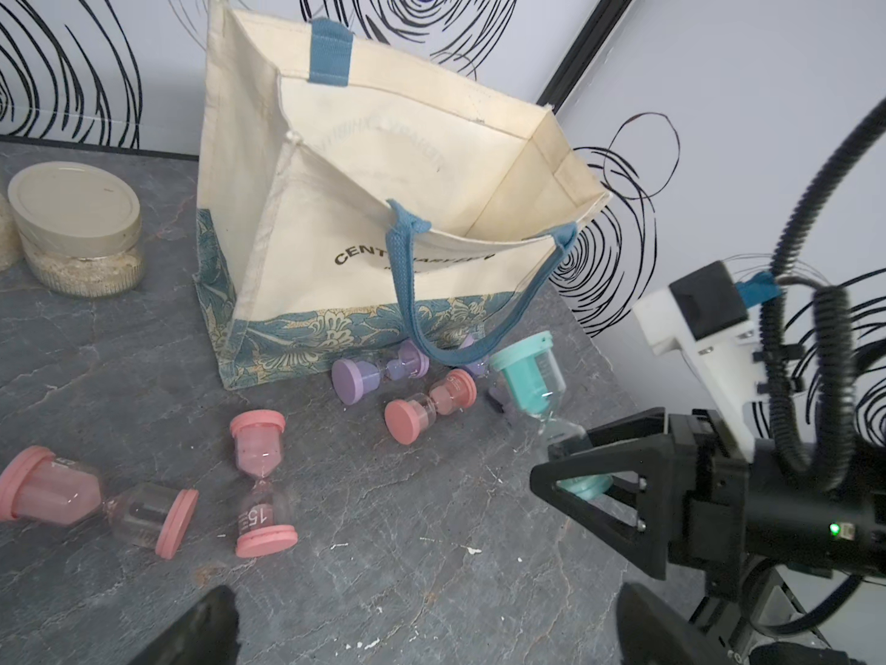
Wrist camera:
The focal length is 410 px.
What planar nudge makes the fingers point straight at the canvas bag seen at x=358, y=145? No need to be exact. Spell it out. left: three inches; up: four inches
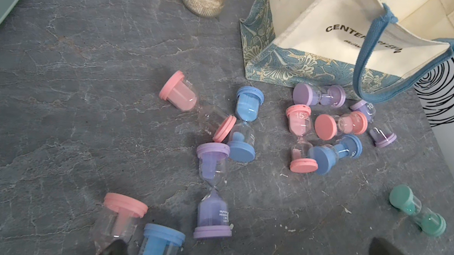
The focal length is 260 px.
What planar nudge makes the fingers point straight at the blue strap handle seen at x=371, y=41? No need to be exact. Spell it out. right: six inches; up: zero inches
